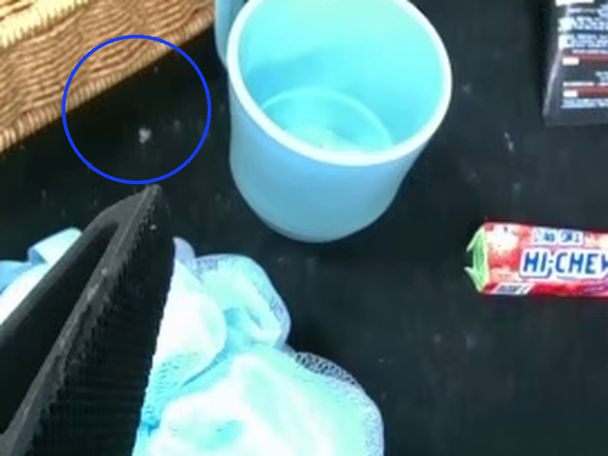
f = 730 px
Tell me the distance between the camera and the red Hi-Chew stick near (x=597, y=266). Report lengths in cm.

approximately 31.5 centimeters

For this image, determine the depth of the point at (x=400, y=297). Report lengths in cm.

approximately 31.9 centimeters

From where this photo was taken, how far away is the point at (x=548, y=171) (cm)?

approximately 35.4 centimeters

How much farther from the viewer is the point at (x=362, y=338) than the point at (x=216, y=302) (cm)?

approximately 8.5 centimeters

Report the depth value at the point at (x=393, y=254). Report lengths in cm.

approximately 32.7 centimeters

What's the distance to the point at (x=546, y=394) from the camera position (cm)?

approximately 30.8 centimeters

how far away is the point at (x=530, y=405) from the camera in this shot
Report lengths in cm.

approximately 30.5 centimeters

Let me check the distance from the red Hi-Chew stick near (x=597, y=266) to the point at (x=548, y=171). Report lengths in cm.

approximately 6.1 centimeters

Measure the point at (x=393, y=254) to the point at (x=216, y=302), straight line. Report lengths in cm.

approximately 12.3 centimeters

